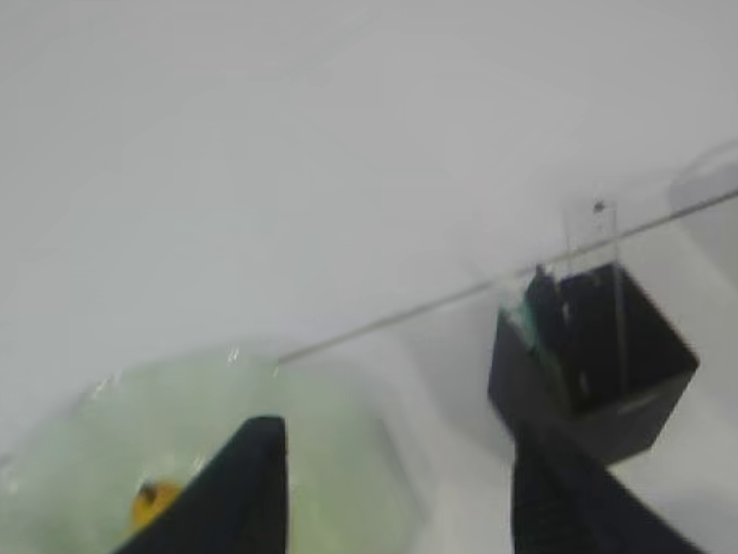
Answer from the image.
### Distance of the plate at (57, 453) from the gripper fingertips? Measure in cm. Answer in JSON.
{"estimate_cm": 37.4}

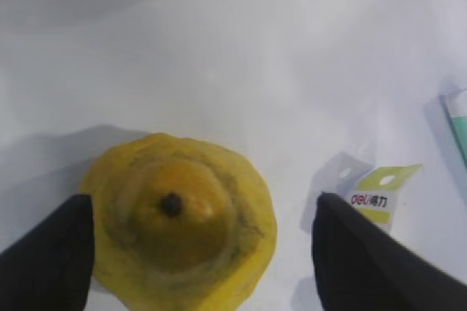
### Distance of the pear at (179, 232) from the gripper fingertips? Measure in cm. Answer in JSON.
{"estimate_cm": 1.0}

